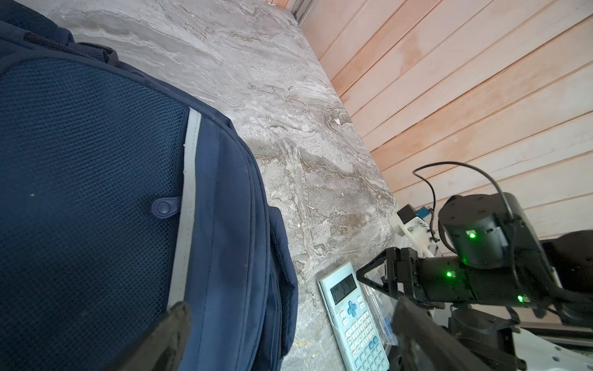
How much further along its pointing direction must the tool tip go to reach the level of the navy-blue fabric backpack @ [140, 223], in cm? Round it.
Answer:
around 6cm
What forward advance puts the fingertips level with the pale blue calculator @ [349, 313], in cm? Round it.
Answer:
around 14cm
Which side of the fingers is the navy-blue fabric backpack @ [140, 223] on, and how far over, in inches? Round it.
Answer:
left: 4in
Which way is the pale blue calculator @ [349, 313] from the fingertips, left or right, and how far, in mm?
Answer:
right: 91mm
